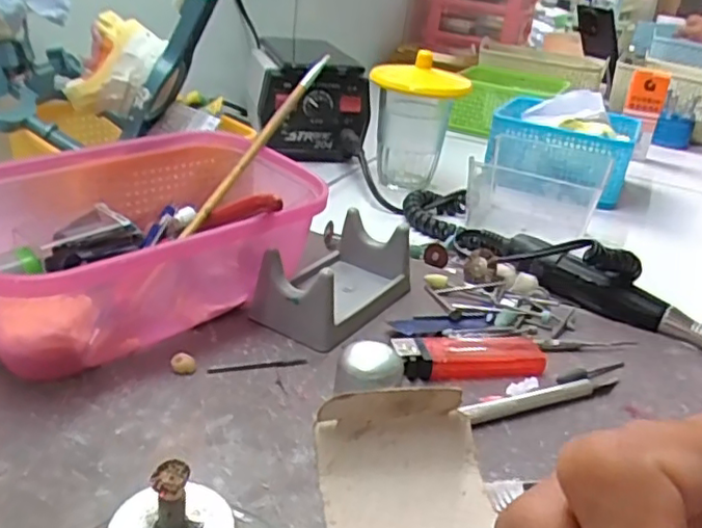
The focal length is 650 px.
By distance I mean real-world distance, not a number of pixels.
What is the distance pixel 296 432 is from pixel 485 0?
1013 mm

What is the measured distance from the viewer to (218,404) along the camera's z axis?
290 millimetres

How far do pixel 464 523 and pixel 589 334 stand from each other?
8.53 inches

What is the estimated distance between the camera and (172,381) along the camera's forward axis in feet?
0.984

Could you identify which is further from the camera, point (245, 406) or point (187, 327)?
point (187, 327)

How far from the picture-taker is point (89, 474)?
24.5 cm

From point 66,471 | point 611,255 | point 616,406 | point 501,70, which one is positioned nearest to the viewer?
point 66,471

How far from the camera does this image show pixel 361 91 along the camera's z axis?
23.34 inches

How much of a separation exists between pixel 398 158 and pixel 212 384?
0.320 metres

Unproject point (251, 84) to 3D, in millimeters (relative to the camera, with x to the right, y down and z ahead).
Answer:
(-94, -170, 619)

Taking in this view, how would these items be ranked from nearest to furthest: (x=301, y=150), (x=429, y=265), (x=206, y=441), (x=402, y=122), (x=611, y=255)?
(x=206, y=441) < (x=611, y=255) < (x=429, y=265) < (x=402, y=122) < (x=301, y=150)

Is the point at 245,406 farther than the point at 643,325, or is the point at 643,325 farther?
the point at 643,325

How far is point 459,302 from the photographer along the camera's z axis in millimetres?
391

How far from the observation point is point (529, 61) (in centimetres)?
85.0

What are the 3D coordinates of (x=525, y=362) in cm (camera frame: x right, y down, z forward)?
(9.0, 5.1, 33.6)

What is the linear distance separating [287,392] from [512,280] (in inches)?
7.02

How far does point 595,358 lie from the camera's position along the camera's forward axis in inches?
14.14

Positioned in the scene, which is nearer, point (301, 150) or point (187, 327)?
point (187, 327)

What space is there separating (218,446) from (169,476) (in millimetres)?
134

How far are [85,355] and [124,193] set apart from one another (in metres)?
0.131

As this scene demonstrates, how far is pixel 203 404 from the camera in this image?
289 mm

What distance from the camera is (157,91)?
40.4 centimetres

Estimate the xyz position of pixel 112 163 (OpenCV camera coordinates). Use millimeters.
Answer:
(-138, -58, 379)
